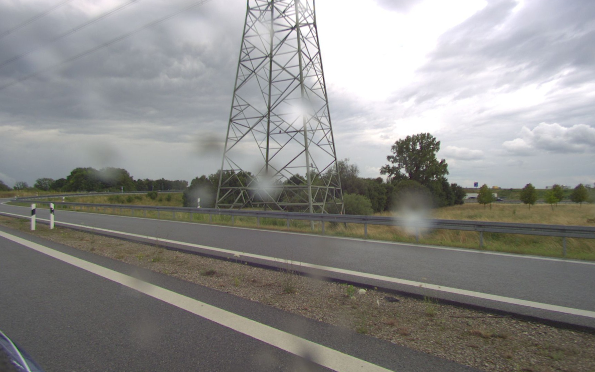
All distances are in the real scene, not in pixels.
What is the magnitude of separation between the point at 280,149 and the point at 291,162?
1016 centimetres

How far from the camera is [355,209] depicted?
53452mm

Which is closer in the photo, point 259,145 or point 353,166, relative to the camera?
point 259,145

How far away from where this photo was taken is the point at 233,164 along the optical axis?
32.4 meters

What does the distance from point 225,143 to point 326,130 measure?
11.3m

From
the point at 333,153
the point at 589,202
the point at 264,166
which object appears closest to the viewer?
the point at 333,153

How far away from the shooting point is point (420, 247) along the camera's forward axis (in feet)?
34.4

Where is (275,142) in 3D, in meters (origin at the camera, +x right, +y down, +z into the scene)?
(-2.52, -4.92, 40.10)

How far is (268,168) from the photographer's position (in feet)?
134

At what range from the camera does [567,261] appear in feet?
26.9

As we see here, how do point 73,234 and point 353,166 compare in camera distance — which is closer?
point 73,234

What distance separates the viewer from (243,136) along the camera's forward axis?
35.8 m

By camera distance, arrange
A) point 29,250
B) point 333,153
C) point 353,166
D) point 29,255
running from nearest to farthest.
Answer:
point 29,255 < point 29,250 < point 333,153 < point 353,166

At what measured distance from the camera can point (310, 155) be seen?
30077mm

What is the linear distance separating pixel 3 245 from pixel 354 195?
1924 inches

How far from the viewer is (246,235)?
523 inches

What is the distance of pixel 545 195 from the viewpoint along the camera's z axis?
66.3 meters

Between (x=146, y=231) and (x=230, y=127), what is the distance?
67.0 ft

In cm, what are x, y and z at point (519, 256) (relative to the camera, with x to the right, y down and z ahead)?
(580, 179, 907)

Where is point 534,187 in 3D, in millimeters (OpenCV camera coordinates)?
(50692, 325, 74448)

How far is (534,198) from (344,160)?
143 feet

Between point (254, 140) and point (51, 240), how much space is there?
27.7 m
